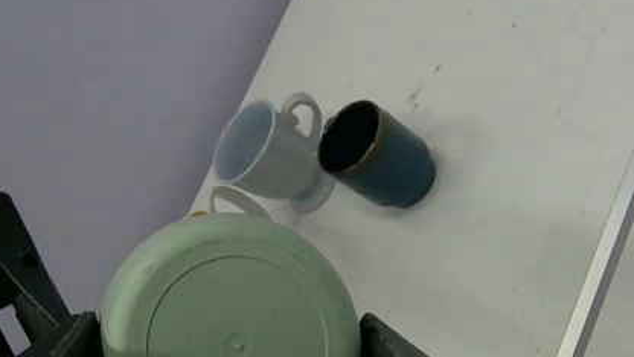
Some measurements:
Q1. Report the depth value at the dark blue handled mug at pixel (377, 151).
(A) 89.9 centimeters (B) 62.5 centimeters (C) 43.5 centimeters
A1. (C)

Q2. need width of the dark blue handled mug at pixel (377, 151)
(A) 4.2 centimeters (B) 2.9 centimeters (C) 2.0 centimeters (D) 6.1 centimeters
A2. (D)

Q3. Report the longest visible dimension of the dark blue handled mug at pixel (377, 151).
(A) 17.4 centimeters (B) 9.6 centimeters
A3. (B)

